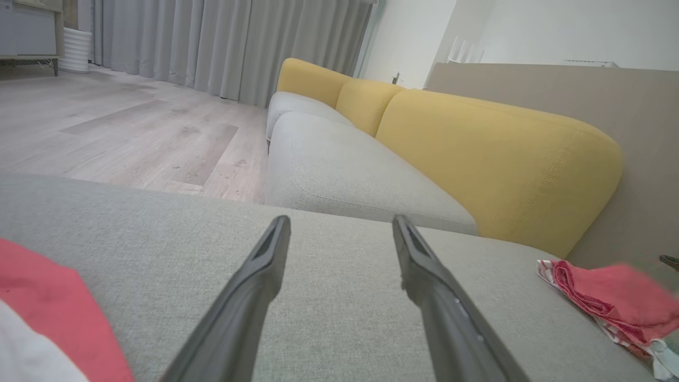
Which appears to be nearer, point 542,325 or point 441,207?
point 542,325

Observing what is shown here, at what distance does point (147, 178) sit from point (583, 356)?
131.1 centimetres

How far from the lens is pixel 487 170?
79.1 cm

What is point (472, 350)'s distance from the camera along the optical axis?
55mm

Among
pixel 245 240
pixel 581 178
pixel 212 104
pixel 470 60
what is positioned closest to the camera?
pixel 245 240

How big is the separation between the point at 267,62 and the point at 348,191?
125.39 inches

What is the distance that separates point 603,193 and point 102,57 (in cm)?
419.3

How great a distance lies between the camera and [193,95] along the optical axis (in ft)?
9.057

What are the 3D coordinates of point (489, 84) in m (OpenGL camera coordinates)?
(0.739, 0.588, -1.259)

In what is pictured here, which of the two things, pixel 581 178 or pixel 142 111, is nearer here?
pixel 581 178

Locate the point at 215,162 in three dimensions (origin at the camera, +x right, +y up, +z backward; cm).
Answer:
(-65.7, 21.3, -135.8)

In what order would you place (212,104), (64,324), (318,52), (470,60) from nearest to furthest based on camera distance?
1. (64,324)
2. (470,60)
3. (212,104)
4. (318,52)

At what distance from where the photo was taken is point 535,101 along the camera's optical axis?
101.6cm

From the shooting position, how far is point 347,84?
2404mm

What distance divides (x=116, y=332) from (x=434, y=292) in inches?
7.61

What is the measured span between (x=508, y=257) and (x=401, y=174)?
40.0 cm

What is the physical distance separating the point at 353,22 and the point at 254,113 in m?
1.697

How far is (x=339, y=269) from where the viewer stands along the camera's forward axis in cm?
27.2

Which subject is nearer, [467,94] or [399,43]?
[467,94]

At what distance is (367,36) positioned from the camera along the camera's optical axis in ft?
10.245

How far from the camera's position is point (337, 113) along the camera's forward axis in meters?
1.892

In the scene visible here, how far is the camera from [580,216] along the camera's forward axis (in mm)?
702

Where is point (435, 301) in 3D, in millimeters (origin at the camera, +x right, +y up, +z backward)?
(26, -27, -70)
